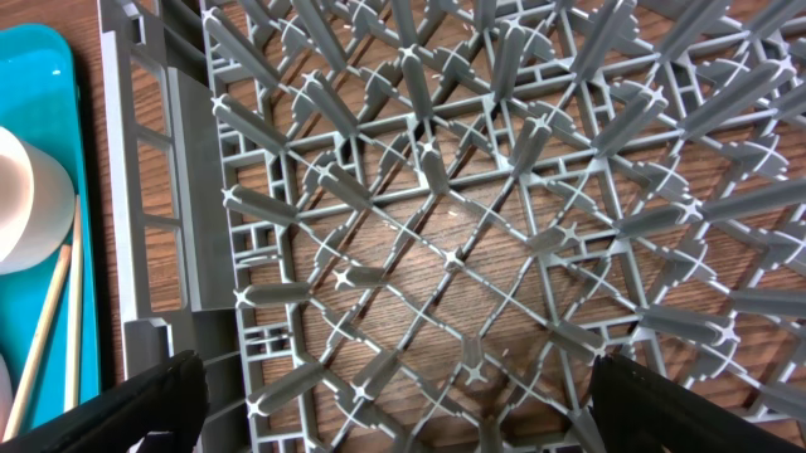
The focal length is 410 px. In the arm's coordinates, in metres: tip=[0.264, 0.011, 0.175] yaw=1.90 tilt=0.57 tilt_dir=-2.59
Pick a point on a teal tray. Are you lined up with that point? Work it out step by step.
Teal tray: at (38, 76)
Going straight down, the gripper lands at: (437, 310)
Error right in the image ~ -0.347 m
Error up in the image ~ 0.194 m
Image right, in the arm's axes = (cos(yaw), sin(yaw)) = (cos(1.90), sin(1.90)) = (-0.323, 0.946)
Image up, in the arm's axes = (-sin(yaw), cos(yaw)) = (-0.946, -0.323)
Move = error right * image right + error up * image up = -0.347 * (-0.323, 0.946) + 0.194 * (-0.946, -0.323) = (-0.071, -0.391) m
Target = tip + move = (0.264, 0.011) + (-0.071, -0.391) = (0.193, -0.380) m
Distance to move = sqrt((-0.071)**2 + (-0.391)**2) = 0.397 m
Lined up (within 0.02 m)? 0.397 >= 0.02, so no
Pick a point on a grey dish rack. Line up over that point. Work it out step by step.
Grey dish rack: at (178, 39)
Going straight down, the gripper lands at: (437, 310)
Error right in the image ~ -0.176 m
Error up in the image ~ 0.184 m
Image right, in the arm's axes = (cos(yaw), sin(yaw)) = (cos(1.90), sin(1.90)) = (-0.323, 0.946)
Image up, in the arm's axes = (-sin(yaw), cos(yaw)) = (-0.946, -0.323)
Move = error right * image right + error up * image up = -0.176 * (-0.323, 0.946) + 0.184 * (-0.946, -0.323) = (-0.117, -0.226) m
Target = tip + move = (0.264, 0.011) + (-0.117, -0.226) = (0.147, -0.215) m
Distance to move = sqrt((-0.117)**2 + (-0.226)**2) = 0.254 m
Already lined up (within 0.02 m)? 0.254 >= 0.02, so no
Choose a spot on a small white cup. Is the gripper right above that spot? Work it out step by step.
Small white cup: at (38, 195)
Going straight down, the gripper lands at: (437, 310)
Error right in the image ~ -0.279 m
Error up in the image ~ 0.076 m
Image right, in the arm's axes = (cos(yaw), sin(yaw)) = (cos(1.90), sin(1.90)) = (-0.323, 0.946)
Image up, in the arm's axes = (-sin(yaw), cos(yaw)) = (-0.946, -0.323)
Move = error right * image right + error up * image up = -0.279 * (-0.323, 0.946) + 0.076 * (-0.946, -0.323) = (0.018, -0.288) m
Target = tip + move = (0.264, 0.011) + (0.018, -0.288) = (0.282, -0.277) m
Distance to move = sqrt(0.018**2 + (-0.288)**2) = 0.289 m
Lined up (within 0.02 m)? 0.289 >= 0.02, so no
